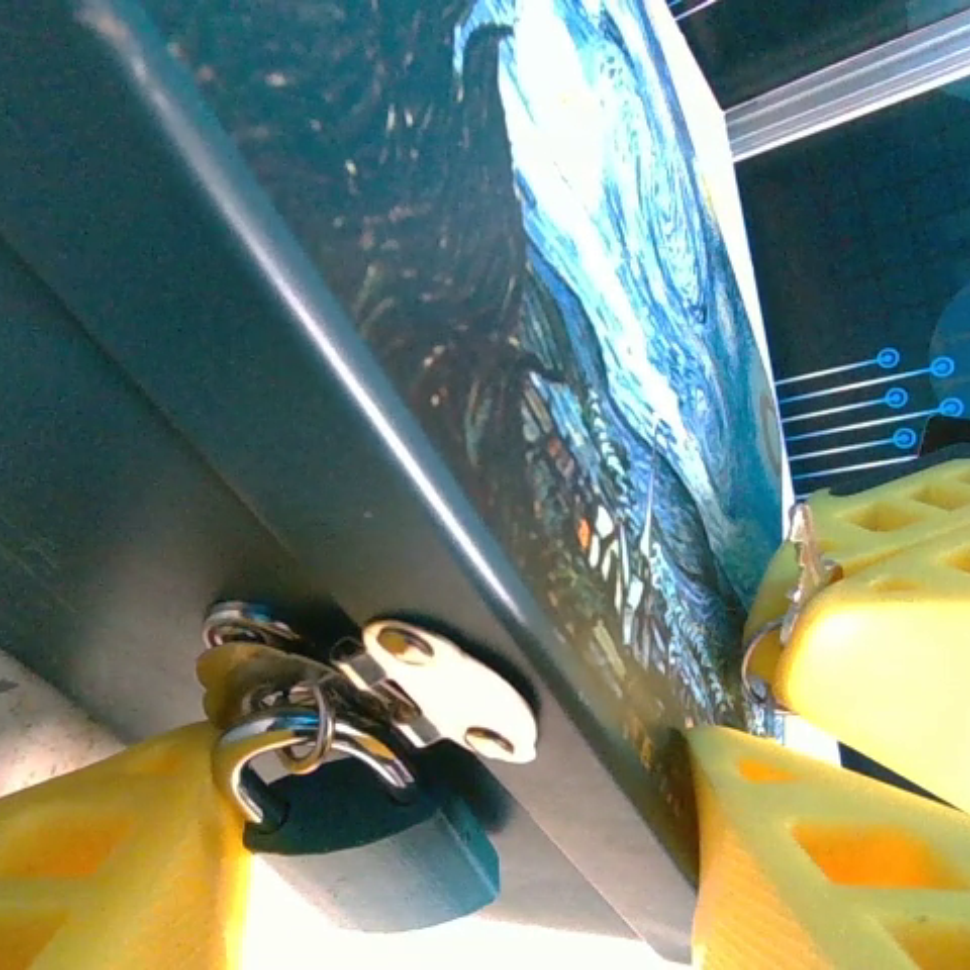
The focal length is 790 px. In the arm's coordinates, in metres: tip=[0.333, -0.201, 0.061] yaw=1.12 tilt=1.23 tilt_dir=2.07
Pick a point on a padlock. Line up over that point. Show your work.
Padlock: pixel (378, 845)
Where the gripper would land: (463, 772)
Error right in the image ≈ -0.010 m
Error up in the image ≈ -0.008 m
Image right, in the arm's axes = (cos(yaw), sin(yaw)) = (cos(1.12), sin(1.12)) = (0.436, 0.900)
Image up, in the arm's axes = (-sin(yaw), cos(yaw)) = (-0.900, 0.436)
Move = error right · image right + error up · image up = -0.010 · (0.436, 0.900) + (-0.008) · (-0.900, 0.436) = (0.003, -0.012) m
Target = tip + move = (0.333, -0.201) + (0.003, -0.012) = (0.336, -0.213) m
Distance to move = √(0.003² + (-0.012)²) = 0.012 m
Lined up to begin with (within 0.02 m)? 0.012 < 0.02, so yes
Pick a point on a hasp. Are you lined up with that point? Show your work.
Hasp: pixel (443, 682)
Where the gripper would land: (463, 772)
Error right in the image ≈ -0.028 m
Error up in the image ≈ 0.005 m
Image right, in the arm's axes = (cos(yaw), sin(yaw)) = (cos(1.12), sin(1.12)) = (0.436, 0.900)
Image up, in the arm's axes = (-sin(yaw), cos(yaw)) = (-0.900, 0.436)
Move = error right · image right + error up · image up = -0.028 · (0.436, 0.900) + 0.005 · (-0.900, 0.436) = (-0.017, -0.023) m
Target = tip + move = (0.333, -0.201) + (-0.017, -0.023) = (0.316, -0.224) m
Distance to move = √((-0.017)² + (-0.023)²) = 0.029 m
Lined up (within 0.02 m)? 0.029 ≥ 0.02, so no
